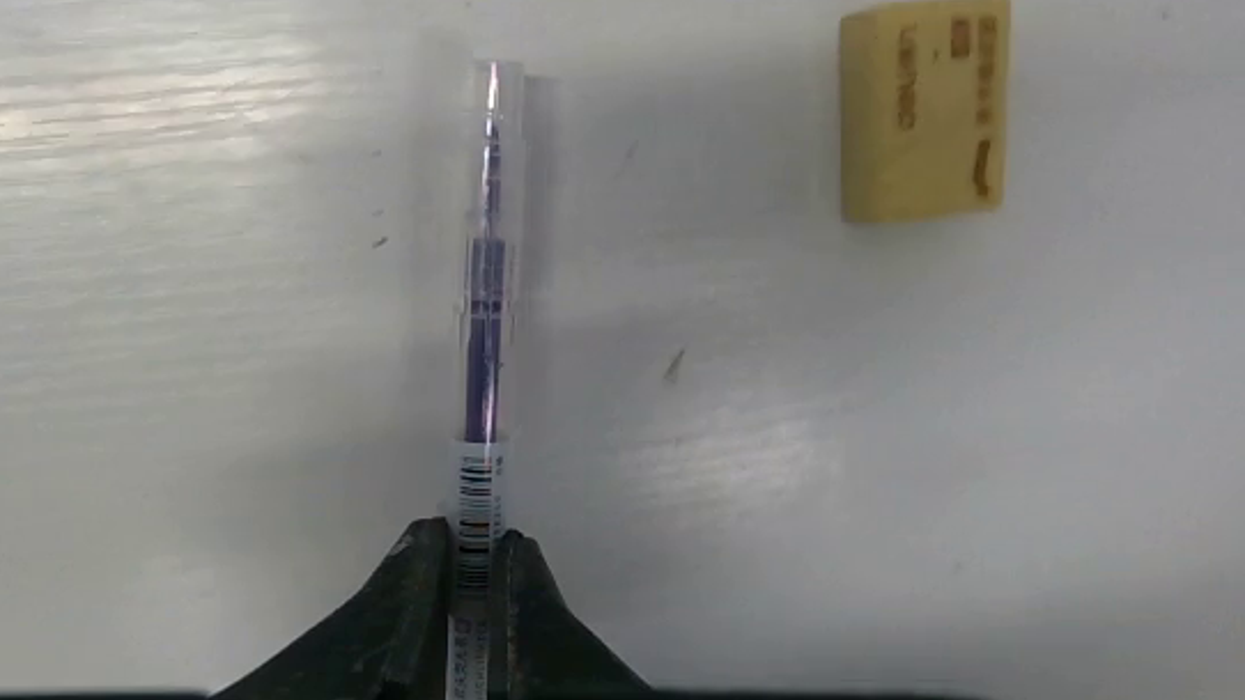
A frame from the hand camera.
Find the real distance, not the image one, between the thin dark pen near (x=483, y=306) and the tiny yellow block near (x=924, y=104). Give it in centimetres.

7.3 cm

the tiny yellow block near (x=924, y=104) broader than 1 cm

yes

